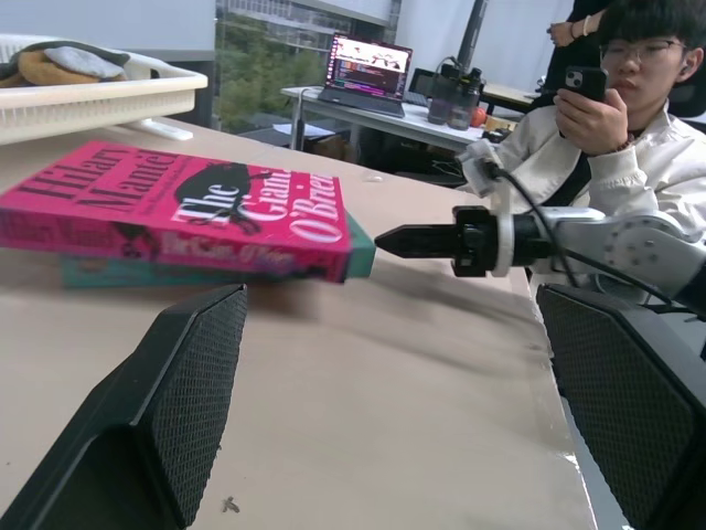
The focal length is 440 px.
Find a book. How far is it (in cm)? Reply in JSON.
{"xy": [177, 211], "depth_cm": 30.5}
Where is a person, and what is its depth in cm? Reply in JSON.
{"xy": [618, 123], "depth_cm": 77.4}
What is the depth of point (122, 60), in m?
0.568
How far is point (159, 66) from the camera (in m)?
0.601
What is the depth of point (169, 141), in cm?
63.7
